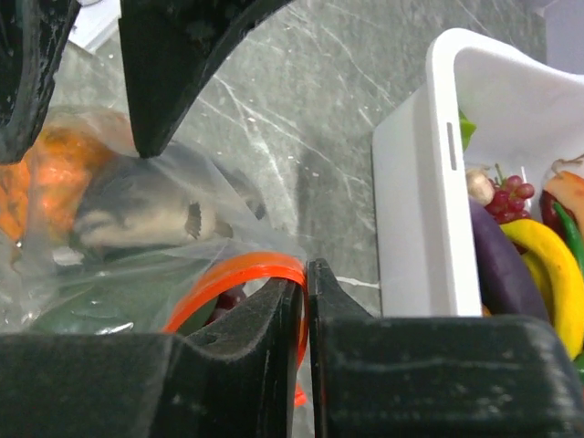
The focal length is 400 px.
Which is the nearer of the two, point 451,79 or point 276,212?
point 451,79

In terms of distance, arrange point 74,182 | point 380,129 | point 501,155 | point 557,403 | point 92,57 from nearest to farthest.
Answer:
point 557,403 < point 74,182 < point 92,57 < point 380,129 < point 501,155

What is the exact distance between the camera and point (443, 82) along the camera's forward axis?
0.29 meters

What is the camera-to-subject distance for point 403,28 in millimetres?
496

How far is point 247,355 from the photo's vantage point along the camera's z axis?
0.06 metres

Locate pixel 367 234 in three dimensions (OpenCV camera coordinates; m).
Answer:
(0.080, 0.016, 0.415)

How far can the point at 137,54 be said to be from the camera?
0.19 metres

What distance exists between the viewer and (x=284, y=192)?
1.269 feet

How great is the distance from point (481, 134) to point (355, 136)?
0.15 metres

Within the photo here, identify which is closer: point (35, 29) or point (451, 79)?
point (35, 29)

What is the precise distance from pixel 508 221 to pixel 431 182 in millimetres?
184

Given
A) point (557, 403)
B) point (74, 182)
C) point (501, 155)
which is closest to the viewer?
point (557, 403)

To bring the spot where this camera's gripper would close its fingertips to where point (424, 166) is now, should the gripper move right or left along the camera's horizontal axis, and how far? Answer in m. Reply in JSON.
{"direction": "right", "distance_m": 0.108}

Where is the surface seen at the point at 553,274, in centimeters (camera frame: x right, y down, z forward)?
(27.3, 5.8, 39.1)

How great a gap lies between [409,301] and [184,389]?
0.33 m

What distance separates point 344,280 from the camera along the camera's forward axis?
1.289 feet

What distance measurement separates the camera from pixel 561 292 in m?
0.38

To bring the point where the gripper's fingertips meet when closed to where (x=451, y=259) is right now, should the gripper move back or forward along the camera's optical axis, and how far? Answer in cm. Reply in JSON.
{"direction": "forward", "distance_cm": 11.8}

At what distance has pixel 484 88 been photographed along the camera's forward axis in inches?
14.57

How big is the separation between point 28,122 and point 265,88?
11.41 inches

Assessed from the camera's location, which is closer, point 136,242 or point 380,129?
point 136,242

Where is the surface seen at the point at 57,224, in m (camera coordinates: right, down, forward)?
(-0.122, 0.003, 0.215)

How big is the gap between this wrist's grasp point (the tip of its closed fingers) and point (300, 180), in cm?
25.3

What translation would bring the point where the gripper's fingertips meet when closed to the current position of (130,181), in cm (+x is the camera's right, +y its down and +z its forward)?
(-8.8, -3.8, 6.2)

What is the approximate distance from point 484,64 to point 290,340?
0.33 metres

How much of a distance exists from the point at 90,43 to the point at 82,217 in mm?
207

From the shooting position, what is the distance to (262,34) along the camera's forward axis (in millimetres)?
412
